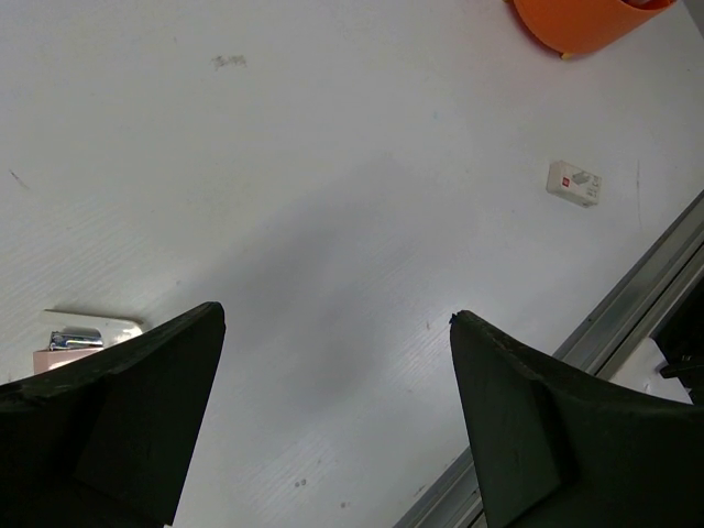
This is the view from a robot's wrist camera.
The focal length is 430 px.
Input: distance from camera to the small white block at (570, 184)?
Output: around 43.2 centimeters
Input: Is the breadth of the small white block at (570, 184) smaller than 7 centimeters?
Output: yep
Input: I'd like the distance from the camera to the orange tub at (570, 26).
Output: around 40.8 centimeters
